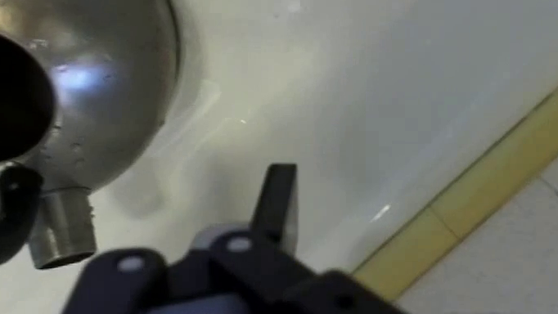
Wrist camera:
I want to know how far the spot at column 242, row 151 is from the spot at column 379, row 95. Report lengths in centimetres.

11.6 cm

I want to know how far the spot at column 81, row 211 is from the spot at column 343, row 29. Report lengths in centimetres.

22.4 cm

I want to know how far the spot at column 313, row 59 is from the spot at column 180, row 82. Report lengths in centimetres.

10.2 cm

If I'm looking through this camera, how far away is the spot at column 242, row 151 in centimetres?

47.9 cm

From the camera, how far is the spot at column 237, row 91 in centimetres?

46.5 cm

Is the separation between the spot at column 313, row 59 and the camera under 100 cm?

Yes

Which one is more distant from the lens: the spot at column 81, row 211 or the spot at column 379, row 95?

The spot at column 379, row 95

What is the depth value of the spot at column 343, row 29 in centimetres?

45.1 cm

